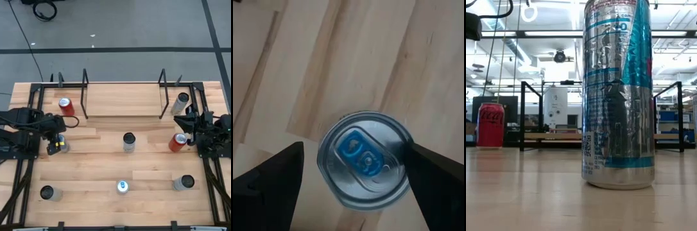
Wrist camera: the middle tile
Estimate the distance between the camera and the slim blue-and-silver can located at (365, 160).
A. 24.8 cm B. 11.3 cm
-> B
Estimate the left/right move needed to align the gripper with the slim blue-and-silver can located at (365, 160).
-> right by 0.4 cm
